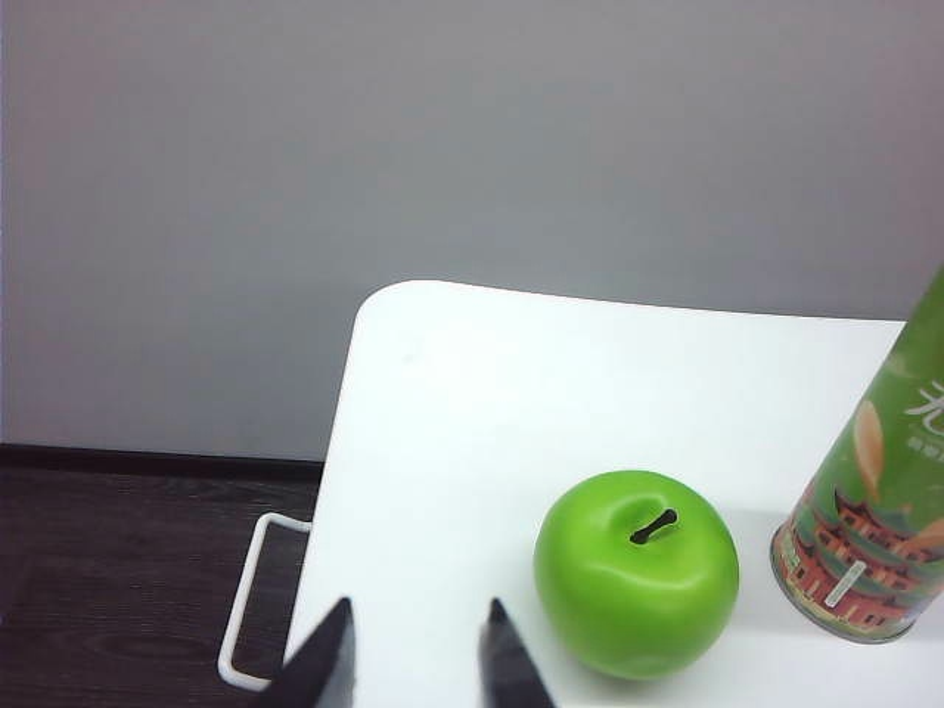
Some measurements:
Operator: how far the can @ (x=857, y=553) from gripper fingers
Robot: Approx. 245 mm.
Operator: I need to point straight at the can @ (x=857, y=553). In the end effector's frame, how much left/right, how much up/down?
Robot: 160 mm to the right, 124 mm down.
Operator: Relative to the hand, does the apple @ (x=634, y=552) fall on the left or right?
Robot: Right.
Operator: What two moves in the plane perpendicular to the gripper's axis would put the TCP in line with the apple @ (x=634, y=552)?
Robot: 65 mm to the right, 108 mm down.
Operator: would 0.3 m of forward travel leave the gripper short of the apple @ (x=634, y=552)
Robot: No.
